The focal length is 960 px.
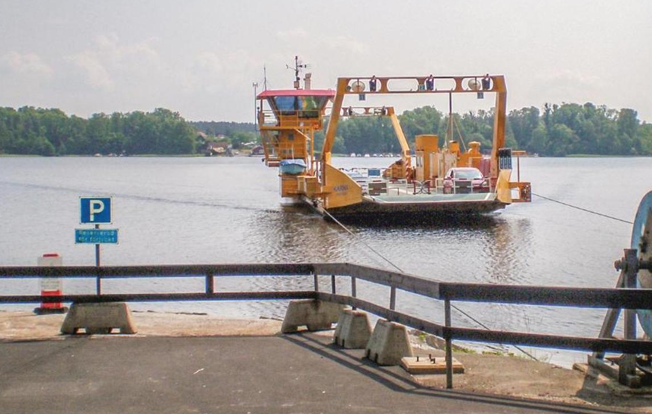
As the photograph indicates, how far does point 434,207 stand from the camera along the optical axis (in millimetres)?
49401

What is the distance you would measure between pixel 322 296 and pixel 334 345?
53.9 inches

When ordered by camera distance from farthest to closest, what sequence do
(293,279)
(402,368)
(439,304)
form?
1. (293,279)
2. (439,304)
3. (402,368)

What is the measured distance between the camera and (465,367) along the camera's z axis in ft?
36.8

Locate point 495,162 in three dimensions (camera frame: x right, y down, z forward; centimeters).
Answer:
(916, -241, 5120)

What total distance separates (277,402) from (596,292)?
3163mm

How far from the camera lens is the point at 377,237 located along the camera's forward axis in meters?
47.7

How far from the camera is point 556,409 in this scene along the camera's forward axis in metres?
8.49

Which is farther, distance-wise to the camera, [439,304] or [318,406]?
[439,304]

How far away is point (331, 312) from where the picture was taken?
1310cm

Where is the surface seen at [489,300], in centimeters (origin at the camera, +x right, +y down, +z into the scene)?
(161, 93, 942)

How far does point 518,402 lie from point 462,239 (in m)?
39.0

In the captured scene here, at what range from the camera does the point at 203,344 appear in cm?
1199

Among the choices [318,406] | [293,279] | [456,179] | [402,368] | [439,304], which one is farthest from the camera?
[456,179]

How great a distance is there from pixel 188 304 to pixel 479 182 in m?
31.3

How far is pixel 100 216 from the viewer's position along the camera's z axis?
15648 mm

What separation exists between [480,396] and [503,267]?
27.5 m

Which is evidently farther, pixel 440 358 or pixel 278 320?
pixel 278 320

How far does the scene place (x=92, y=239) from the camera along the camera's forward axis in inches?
605

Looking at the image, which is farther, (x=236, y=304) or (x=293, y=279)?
(x=293, y=279)

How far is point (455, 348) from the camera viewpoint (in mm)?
13491

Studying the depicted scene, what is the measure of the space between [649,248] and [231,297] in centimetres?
563

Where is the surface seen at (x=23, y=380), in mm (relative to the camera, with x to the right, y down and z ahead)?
(-3054, 1759, 10057)
